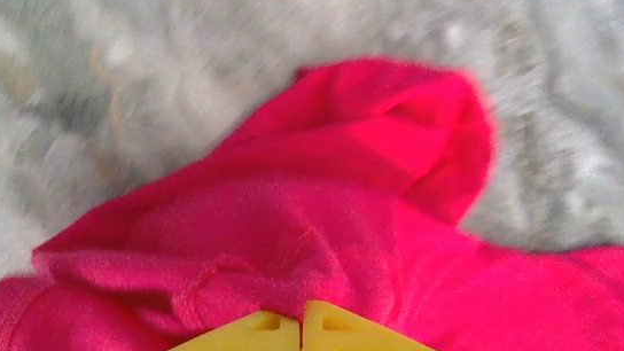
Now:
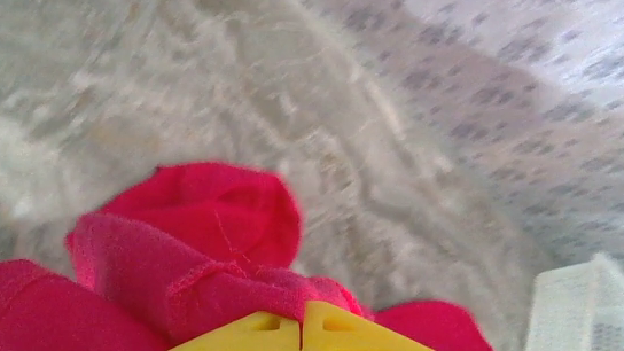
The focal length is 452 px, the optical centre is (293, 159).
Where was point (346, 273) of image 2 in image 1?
[515, 186]
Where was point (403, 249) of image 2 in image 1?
[587, 162]
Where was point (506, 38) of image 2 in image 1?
out of view
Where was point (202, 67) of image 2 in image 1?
out of view
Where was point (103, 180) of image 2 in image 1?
[222, 26]
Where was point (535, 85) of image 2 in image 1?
out of view
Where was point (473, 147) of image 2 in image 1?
out of view
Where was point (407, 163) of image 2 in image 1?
[609, 48]
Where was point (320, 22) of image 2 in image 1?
out of view
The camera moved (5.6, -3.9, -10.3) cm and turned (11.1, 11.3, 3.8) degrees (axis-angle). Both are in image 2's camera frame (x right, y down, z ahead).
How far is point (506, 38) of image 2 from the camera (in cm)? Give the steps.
Match in image 1: out of view, so can't triangulate
Depth by eye: about 47.0 cm
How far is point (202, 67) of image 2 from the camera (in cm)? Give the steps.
Match in image 1: out of view, so can't triangulate
Depth by eye: about 42.2 cm
